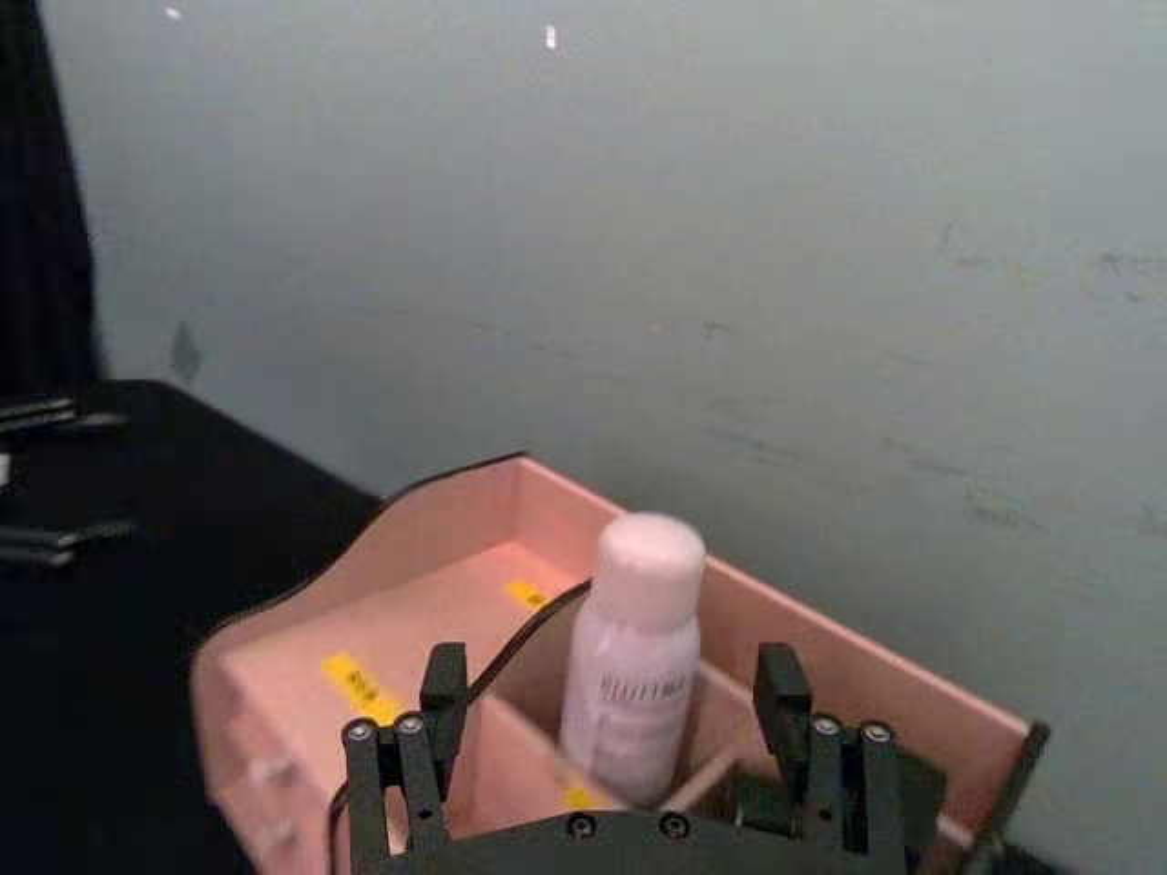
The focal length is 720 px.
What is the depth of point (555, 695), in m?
0.32
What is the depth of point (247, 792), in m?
0.34
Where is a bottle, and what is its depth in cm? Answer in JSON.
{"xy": [633, 657], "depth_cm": 23.0}
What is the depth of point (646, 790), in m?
0.25
